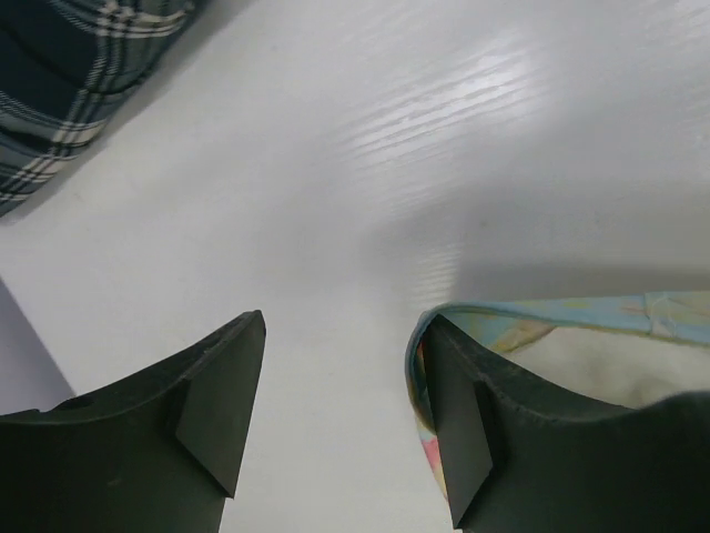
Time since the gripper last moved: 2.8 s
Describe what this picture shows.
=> Two dark gripper fingers are above a white surface, with a pastel patterned cloth at the right finger and a dark plaid cloth in the upper left corner.
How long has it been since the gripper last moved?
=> 2.8 seconds
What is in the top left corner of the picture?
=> It is a piece of dark plaid fabric with light stripes.
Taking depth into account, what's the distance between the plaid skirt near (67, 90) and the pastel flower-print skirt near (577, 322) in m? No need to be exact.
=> 0.25 m
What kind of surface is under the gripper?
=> A smooth, white surface
